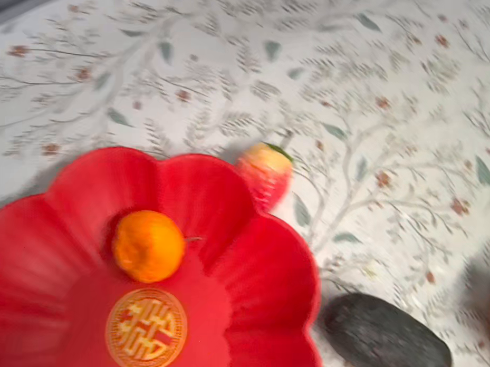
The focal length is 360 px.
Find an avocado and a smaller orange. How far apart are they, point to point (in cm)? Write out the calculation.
Avocado: pixel (381, 339), depth: about 24.4 cm
Smaller orange: pixel (149, 243), depth: about 25.7 cm
Gap in the image plane: about 17.3 cm
Depth gap = 25.7 - 24.4 = 1.3 cm
Distance = sqrt(gap in the image plane^2 + depth gap^2) = sqrt(17.3^2 + 1.3^2) = 17.3 cm
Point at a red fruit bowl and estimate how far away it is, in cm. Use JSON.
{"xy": [188, 359], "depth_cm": 27.1}
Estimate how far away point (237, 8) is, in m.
0.425
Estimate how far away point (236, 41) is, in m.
0.404
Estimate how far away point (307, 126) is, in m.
0.365
